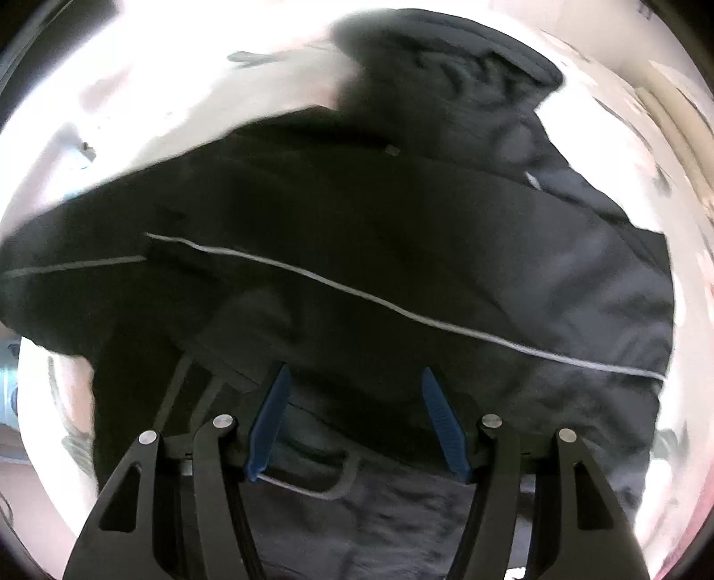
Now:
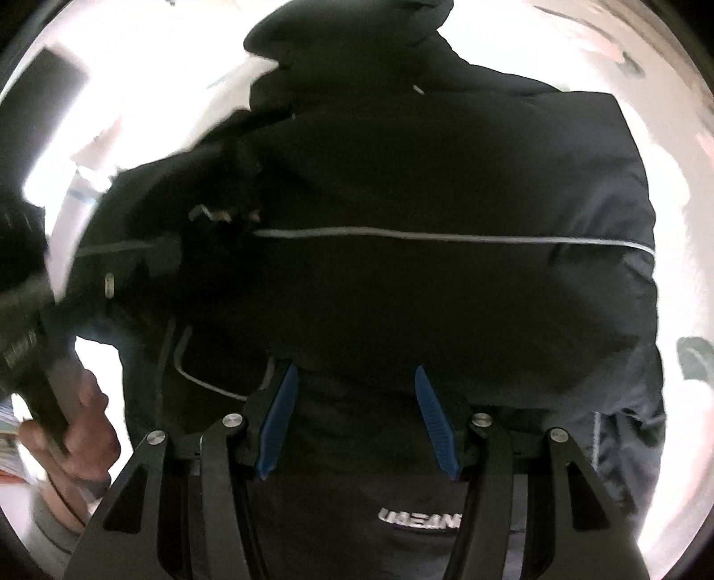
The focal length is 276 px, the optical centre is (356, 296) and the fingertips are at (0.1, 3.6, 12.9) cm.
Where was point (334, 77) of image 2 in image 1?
[444, 125]
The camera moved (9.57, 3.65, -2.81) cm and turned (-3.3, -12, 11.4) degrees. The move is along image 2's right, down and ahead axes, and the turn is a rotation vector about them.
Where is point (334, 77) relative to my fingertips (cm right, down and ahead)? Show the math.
In image 1: (444, 125)
Lens distortion: too large to triangulate
Estimated depth ~ 19.4 cm
Right of the camera ~ -2.1 cm
Down from the camera ~ -20.2 cm
From the fingertips = (right, down, depth) - fingertips = (-2.1, -20.2, 19.4) - (0.1, 3.6, 12.9) = (-2.2, -23.8, 6.5) cm
Is that point where the fingertips would close? no
